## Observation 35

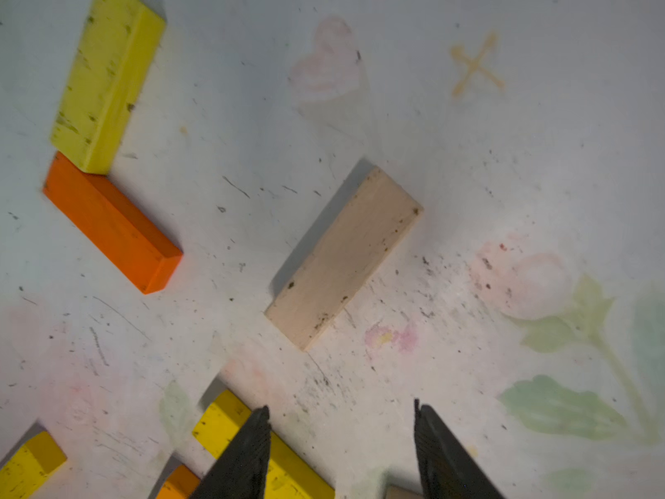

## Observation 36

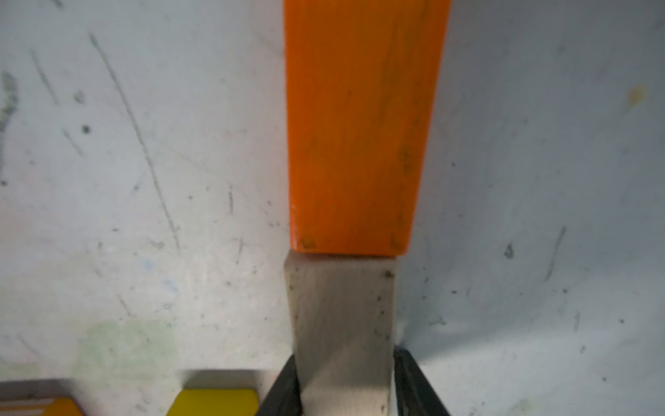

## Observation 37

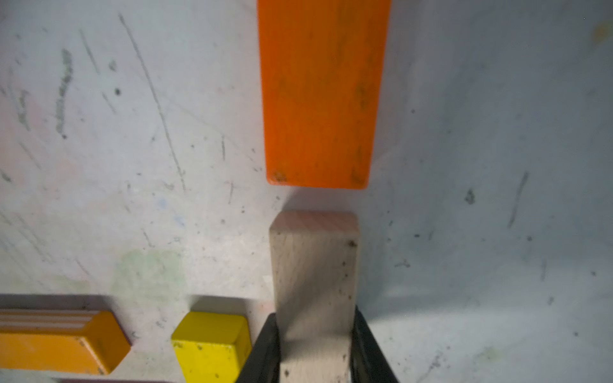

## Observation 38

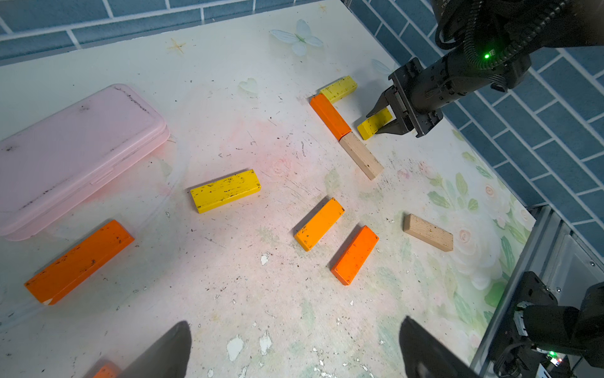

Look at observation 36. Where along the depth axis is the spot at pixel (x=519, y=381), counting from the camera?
Maybe 9.5 centimeters.

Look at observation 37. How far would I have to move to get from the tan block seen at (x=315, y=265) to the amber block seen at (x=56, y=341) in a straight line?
Straight line: 13.5 centimeters.

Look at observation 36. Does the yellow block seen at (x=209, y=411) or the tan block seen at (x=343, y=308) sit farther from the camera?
I'd go with the yellow block.

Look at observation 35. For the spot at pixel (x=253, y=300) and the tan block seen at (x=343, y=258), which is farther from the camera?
The spot at pixel (x=253, y=300), by depth.

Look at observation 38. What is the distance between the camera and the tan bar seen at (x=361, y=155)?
37.8 centimeters, roughly.

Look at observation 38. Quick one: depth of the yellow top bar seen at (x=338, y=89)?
Close to 42.6 centimeters.

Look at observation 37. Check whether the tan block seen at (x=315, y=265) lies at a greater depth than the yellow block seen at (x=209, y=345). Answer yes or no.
No.

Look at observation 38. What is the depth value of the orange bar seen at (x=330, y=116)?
The depth is 38.9 centimeters.

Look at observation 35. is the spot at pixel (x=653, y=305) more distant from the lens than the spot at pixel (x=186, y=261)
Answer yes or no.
No.

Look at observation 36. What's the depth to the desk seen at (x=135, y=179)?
It's roughly 7.0 centimeters from the lens.

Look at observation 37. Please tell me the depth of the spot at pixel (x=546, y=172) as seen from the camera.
Roughly 6.5 centimeters from the viewpoint.

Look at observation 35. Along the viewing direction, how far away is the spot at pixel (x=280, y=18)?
Its depth is about 14.0 centimeters.

